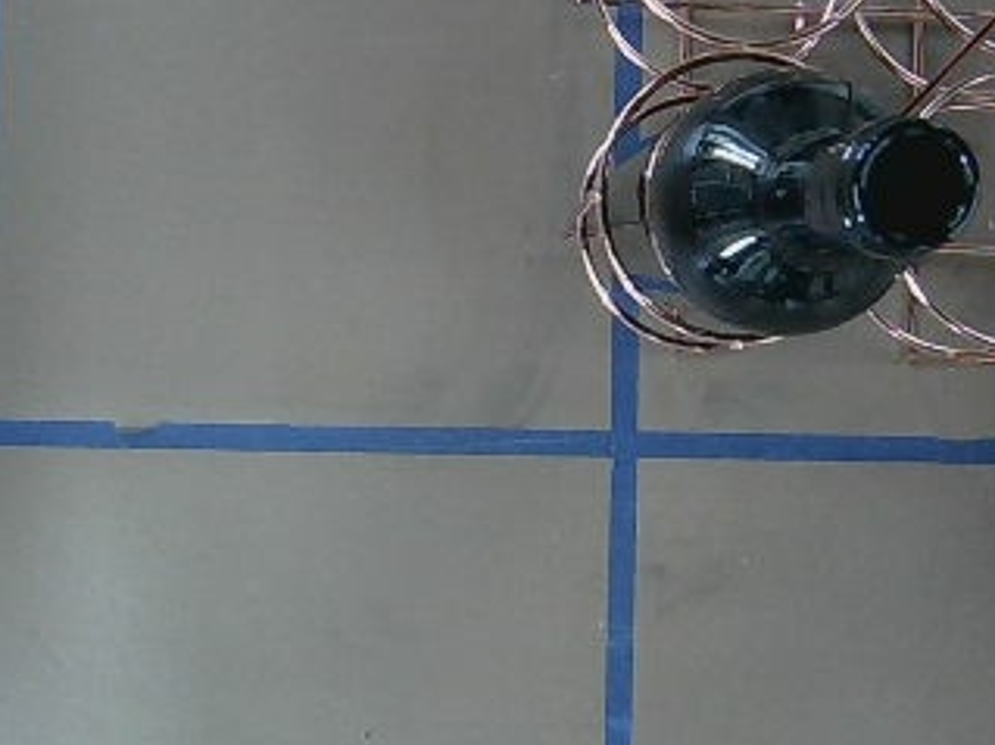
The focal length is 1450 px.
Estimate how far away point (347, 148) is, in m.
0.544
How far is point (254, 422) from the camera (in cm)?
54.1
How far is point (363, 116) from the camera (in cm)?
54.4
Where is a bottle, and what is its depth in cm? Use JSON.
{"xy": [784, 201], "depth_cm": 35.4}
